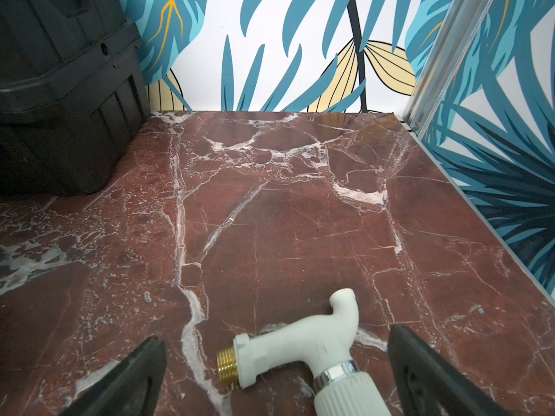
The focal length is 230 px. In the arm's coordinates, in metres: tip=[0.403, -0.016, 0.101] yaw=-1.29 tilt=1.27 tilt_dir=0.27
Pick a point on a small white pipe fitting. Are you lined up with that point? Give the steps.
Small white pipe fitting: at (294, 353)
Going straight down, the gripper lands at: (270, 386)
Error right in the picture ~ 0.014 m
Error up in the picture ~ 0.014 m
Picture right, in the arm's axes = (cos(yaw), sin(yaw)) = (cos(-1.29), sin(-1.29)) = (0.277, -0.961)
Picture up, in the arm's axes = (-sin(yaw), cos(yaw)) = (0.961, 0.277)
Move = error right * picture right + error up * picture up = 0.014 * (0.277, -0.961) + 0.014 * (0.961, 0.277) = (0.017, -0.010) m
Goal = tip + move = (0.403, -0.016) + (0.017, -0.010) = (0.420, -0.026) m
Distance to move = sqrt(0.017**2 + (-0.010)**2) = 0.01972 m
Lined up (within 0.02 m)? 0.01972 < 0.02, so yes
